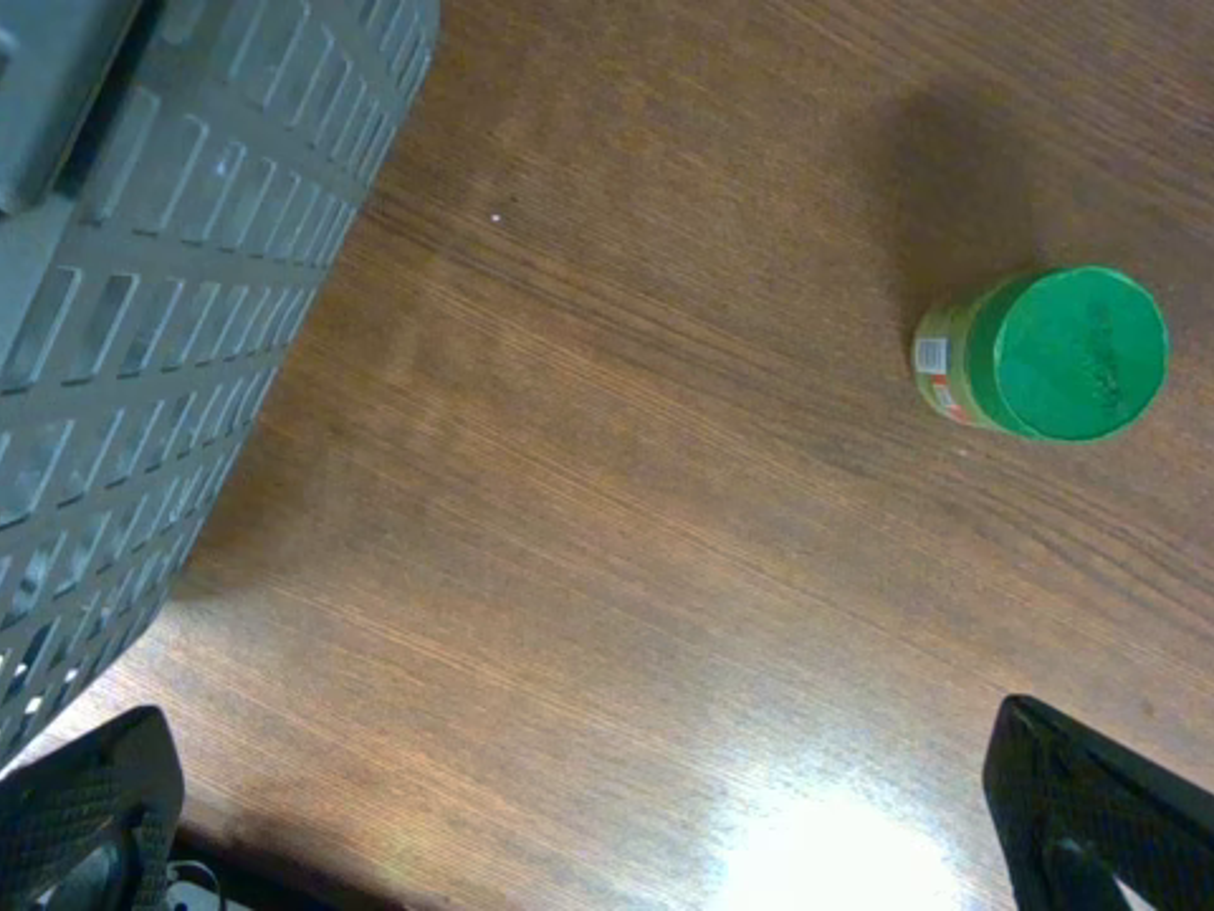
Q: After spinning the image half a turn, is the green-lidded jar on the left-hand side?
(A) yes
(B) no
A: (A)
Q: To move the green-lidded jar to the centre of the picture, should it be slid right or left?
(A) left
(B) right
A: (A)
Q: Would turning the camera left swing it toward or away from the grey slotted basket @ (99, 325)?
(A) away from
(B) toward
A: (B)
Q: Pushing it away from the image centre, which direction does the grey slotted basket @ (99, 325) go: left or right?
(A) left
(B) right
A: (A)
